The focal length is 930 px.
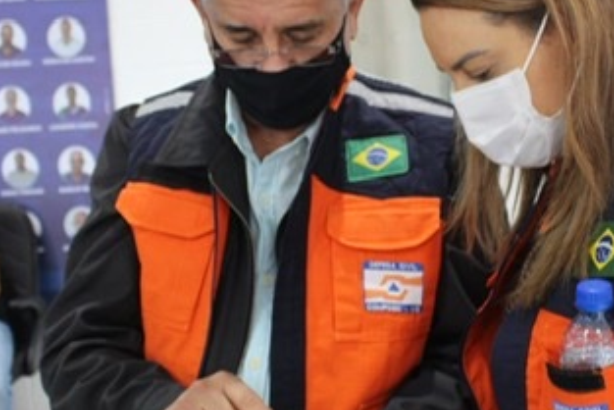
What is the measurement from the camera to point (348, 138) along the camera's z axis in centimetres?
128

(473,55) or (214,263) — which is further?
(214,263)

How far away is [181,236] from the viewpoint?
125cm

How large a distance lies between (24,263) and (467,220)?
3.20m

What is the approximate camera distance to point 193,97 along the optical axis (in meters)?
1.34

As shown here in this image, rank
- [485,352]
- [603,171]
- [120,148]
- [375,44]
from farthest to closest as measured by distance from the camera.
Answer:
[375,44], [120,148], [485,352], [603,171]

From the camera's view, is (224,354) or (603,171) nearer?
(603,171)

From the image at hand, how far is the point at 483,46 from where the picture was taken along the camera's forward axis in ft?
3.42

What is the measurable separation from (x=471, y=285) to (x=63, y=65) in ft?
10.7

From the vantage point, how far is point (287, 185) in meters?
1.31

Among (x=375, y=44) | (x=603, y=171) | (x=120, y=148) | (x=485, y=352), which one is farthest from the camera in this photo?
(x=375, y=44)

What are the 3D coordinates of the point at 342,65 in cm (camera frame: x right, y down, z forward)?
(5, -19, 128)

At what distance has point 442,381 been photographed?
122 centimetres

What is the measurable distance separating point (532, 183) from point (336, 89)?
0.30 metres

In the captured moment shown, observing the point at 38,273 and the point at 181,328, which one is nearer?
the point at 181,328

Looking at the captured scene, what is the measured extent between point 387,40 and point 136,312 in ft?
9.62

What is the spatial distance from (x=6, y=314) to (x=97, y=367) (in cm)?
296

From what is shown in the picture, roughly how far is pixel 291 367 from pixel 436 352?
209mm

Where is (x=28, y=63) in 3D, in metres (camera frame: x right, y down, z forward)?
(-1.22, -0.62, 4.17)

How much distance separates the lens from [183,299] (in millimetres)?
1255

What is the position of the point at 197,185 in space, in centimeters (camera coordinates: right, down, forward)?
(-15, -3, 126)

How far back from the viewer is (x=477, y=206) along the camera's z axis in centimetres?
122

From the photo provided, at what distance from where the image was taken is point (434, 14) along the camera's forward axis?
107cm
